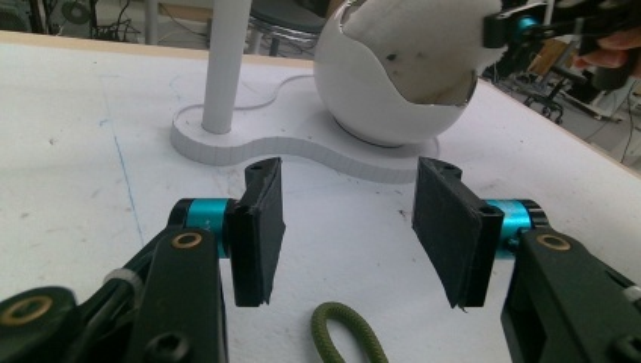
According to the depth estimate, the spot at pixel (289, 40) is 107.1 centimetres from the camera.
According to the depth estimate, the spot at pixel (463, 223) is 8.0 centimetres from the camera.
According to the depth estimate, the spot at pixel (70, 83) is 24.5 centimetres from the camera.
